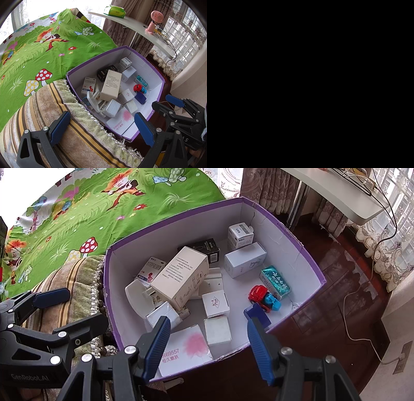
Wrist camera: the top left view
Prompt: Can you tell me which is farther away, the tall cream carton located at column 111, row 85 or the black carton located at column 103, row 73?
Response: black carton

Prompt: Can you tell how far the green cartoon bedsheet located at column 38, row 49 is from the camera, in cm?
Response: 24.4

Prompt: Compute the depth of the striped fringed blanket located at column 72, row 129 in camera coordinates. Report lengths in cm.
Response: 8.7

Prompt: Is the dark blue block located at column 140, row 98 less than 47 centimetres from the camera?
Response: Yes

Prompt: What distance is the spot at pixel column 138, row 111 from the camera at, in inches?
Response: 11.6

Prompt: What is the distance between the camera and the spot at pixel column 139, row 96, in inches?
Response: 12.6

